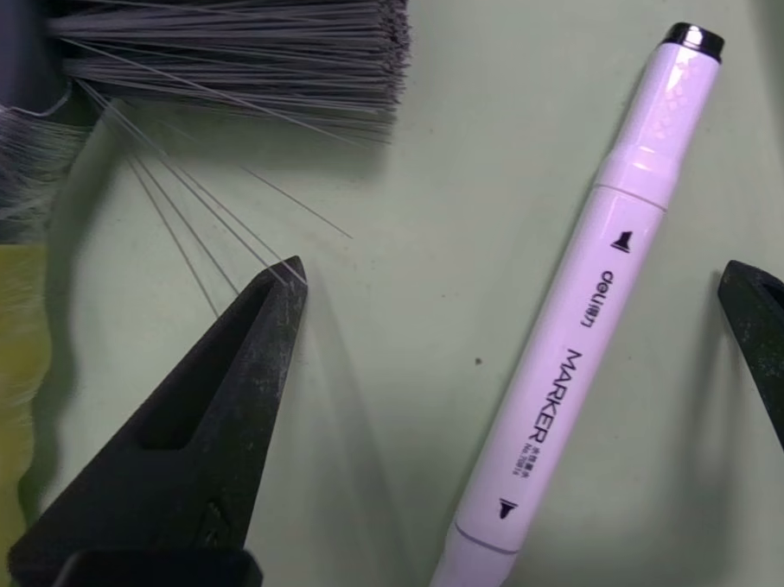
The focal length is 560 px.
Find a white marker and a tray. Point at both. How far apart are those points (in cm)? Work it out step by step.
White marker: at (634, 185), depth: about 11.1 cm
Tray: at (672, 515), depth: about 13.4 cm
Difference across the image: about 7.7 cm
Depth difference = 13.4 - 11.1 = 2.3 cm
Distance = sqrt(difference across the image^2 + depth difference^2) = sqrt(7.7^2 + 2.3^2) = 8.0 cm
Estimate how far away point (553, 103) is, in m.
0.124
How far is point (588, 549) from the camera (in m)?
0.136
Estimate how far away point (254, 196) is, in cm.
12.9
